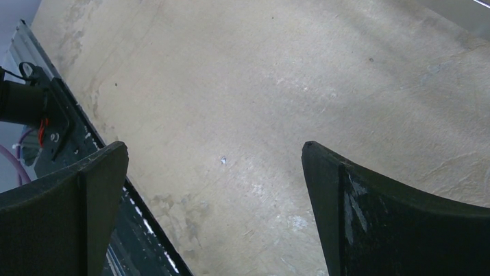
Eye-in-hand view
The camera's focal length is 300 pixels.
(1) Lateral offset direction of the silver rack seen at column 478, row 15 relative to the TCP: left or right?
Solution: Right.
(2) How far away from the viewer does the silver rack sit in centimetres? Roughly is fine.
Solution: About 17 centimeters.
